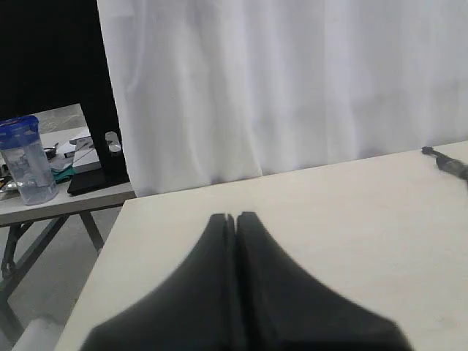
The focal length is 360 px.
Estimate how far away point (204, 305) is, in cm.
6.4
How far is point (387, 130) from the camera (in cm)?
71.5
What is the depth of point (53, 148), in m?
1.07
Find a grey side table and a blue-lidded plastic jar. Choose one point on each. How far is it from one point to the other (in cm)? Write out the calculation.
Grey side table: at (66, 197), depth: about 76.5 cm
Blue-lidded plastic jar: at (25, 160), depth: about 74.3 cm
Offset in the image plane: about 10.6 cm
Depth offset = 76.5 - 74.3 = 2.2 cm
Straight-line distance = sqrt(offset in the image plane^2 + depth offset^2) = sqrt(10.6^2 + 2.2^2) = 10.8 cm
